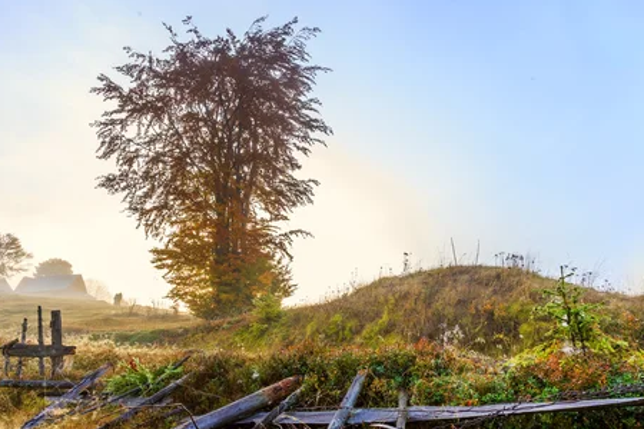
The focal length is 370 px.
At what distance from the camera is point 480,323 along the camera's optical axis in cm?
1045

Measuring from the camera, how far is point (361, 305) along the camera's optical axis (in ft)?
45.0

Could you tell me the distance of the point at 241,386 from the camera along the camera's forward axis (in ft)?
24.1

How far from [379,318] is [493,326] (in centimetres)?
359

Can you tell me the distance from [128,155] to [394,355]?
1962 cm

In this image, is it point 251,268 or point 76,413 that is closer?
point 76,413

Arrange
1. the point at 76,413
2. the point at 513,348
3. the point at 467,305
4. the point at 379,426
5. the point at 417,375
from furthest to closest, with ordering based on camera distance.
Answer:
the point at 467,305 → the point at 513,348 → the point at 76,413 → the point at 417,375 → the point at 379,426

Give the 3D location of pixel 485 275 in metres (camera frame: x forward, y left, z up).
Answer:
(13.41, -5.98, -2.24)

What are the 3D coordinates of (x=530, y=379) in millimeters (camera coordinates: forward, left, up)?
(5306, -3061, -2433)

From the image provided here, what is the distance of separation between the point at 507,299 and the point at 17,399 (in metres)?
13.0

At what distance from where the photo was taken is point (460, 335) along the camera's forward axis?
973 cm

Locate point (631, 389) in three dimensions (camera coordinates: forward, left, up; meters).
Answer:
(4.42, -3.82, -2.16)

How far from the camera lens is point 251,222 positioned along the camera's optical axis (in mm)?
20870

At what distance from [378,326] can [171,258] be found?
12.2 metres

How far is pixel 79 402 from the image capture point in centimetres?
797

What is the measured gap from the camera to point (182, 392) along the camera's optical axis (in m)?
7.67

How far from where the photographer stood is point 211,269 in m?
19.7

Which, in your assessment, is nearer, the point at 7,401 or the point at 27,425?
the point at 27,425

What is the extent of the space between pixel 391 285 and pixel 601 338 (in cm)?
954

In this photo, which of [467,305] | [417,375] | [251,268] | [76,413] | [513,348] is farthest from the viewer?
[251,268]

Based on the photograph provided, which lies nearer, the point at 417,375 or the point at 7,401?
the point at 417,375

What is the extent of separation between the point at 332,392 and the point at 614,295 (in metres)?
10.5

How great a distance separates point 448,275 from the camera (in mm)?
14547
